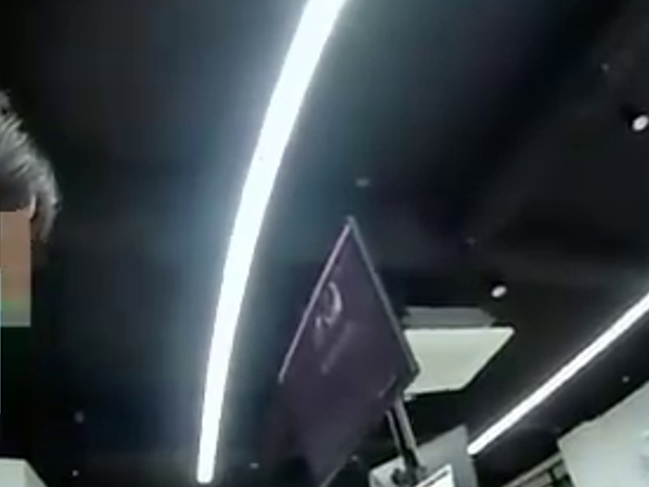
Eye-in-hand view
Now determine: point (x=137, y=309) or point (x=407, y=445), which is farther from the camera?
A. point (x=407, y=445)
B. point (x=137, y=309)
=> B.
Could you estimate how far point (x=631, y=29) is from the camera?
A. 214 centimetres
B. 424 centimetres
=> A.
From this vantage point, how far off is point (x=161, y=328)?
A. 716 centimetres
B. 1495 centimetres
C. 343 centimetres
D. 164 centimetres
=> C.
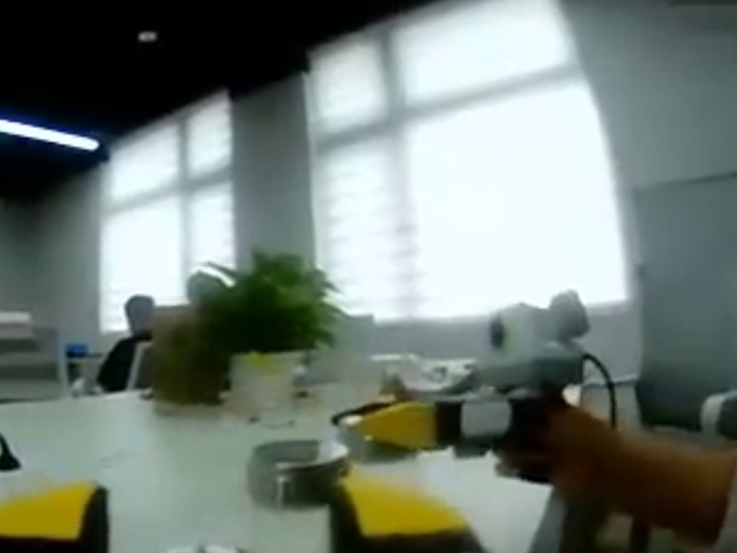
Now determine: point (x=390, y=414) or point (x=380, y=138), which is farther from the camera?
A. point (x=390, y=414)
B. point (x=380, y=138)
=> B.
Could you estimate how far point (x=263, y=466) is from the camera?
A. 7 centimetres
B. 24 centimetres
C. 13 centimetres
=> B.
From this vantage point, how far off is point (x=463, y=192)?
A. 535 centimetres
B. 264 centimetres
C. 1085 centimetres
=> B.
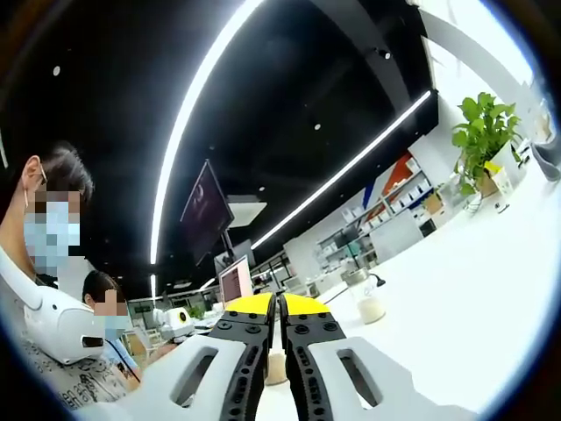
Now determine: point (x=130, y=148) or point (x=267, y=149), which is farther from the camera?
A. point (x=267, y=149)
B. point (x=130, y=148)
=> A.
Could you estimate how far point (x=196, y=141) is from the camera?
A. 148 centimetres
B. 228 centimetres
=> B.
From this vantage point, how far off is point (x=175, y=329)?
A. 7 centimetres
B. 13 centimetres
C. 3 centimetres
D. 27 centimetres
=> D.
